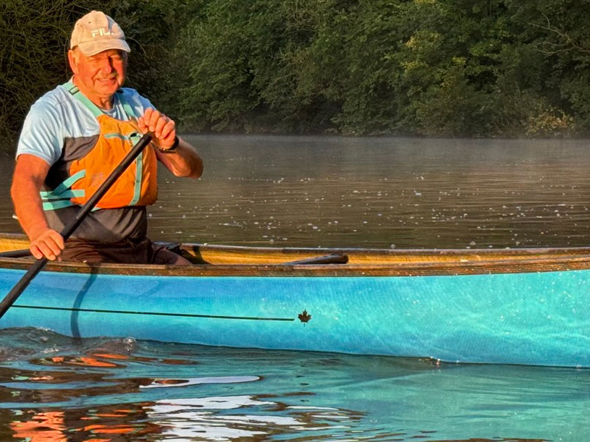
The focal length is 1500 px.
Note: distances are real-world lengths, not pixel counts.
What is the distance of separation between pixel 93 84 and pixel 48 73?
25.2 m

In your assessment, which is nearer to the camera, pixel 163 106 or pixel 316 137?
pixel 163 106

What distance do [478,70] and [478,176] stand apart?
34284mm

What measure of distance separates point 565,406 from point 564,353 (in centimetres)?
67

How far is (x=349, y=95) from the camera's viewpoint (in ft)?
220

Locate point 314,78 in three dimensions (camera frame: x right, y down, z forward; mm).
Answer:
(899, -6537, 68691)

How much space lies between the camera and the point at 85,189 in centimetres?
753

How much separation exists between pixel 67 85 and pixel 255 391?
84.5 inches

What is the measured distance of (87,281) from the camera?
300 inches

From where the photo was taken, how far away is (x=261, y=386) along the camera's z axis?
21.3 ft

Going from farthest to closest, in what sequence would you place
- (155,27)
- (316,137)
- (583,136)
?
(316,137) → (583,136) → (155,27)

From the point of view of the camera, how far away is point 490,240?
41.6 feet

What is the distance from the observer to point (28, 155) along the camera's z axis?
724 centimetres

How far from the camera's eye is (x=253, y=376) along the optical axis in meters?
6.76

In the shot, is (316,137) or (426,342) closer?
(426,342)

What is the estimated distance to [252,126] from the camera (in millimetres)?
76221

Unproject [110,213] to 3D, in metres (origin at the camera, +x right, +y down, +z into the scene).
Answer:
(-0.94, -0.04, 7.68)

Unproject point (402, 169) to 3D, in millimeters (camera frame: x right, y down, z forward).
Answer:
(2018, -962, 27984)

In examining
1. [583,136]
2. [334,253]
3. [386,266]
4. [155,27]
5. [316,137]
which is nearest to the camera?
[386,266]

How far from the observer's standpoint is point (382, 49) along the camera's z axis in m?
63.6

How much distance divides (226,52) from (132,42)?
4068cm

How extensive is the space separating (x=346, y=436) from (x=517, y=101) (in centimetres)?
5075

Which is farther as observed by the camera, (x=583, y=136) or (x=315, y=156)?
(x=583, y=136)
